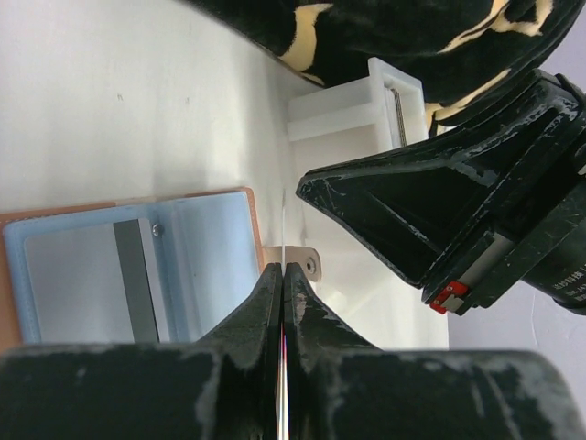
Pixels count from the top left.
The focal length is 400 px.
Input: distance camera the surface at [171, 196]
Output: Roughly 205 mm from the viewpoint.
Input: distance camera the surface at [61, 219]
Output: Roughly 147 mm from the viewpoint.
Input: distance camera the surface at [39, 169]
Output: Roughly 151 mm from the viewpoint.
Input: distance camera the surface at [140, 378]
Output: Roughly 31 mm from the viewpoint.
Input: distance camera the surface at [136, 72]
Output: Roughly 193 mm from the viewpoint.
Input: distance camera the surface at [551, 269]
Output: Roughly 160 mm from the viewpoint.
